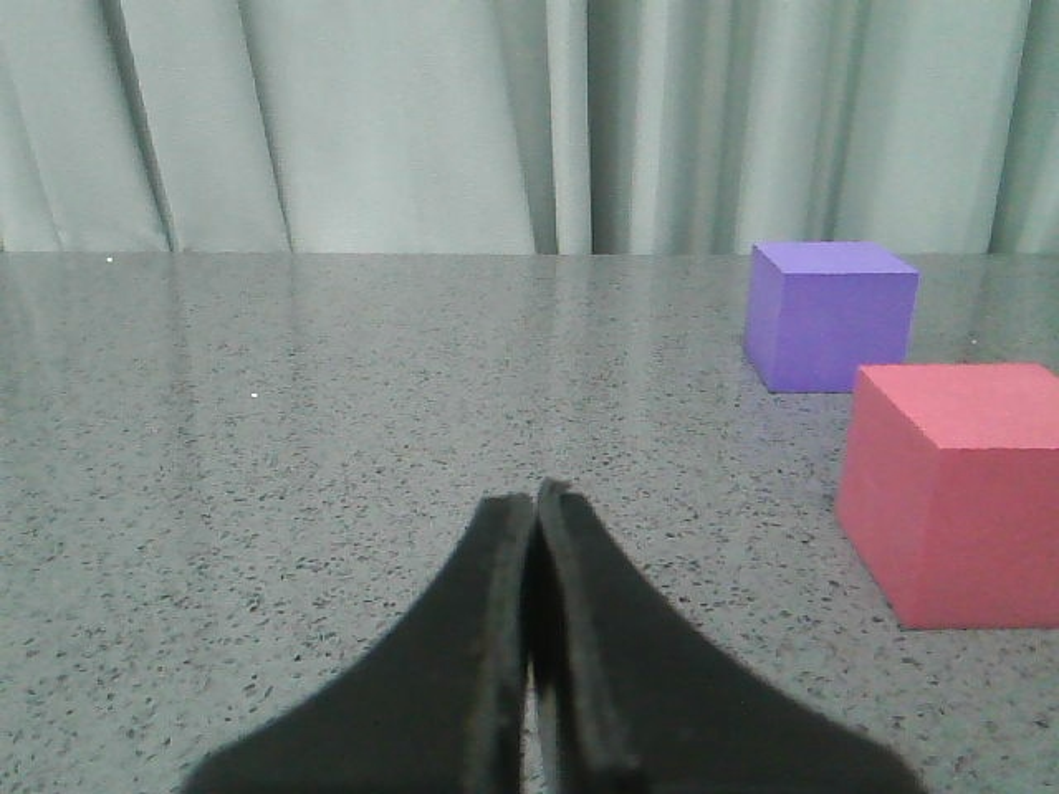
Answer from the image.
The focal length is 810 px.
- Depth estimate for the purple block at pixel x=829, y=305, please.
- ~375 mm
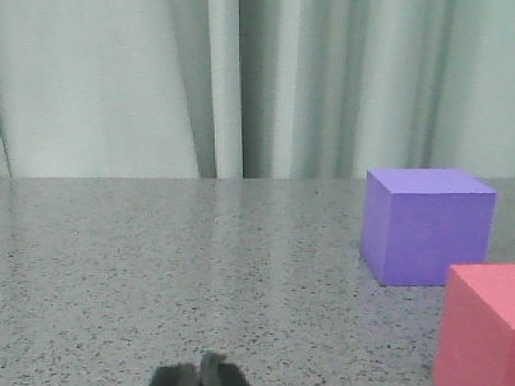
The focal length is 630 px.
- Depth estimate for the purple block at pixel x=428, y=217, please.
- ~375 mm
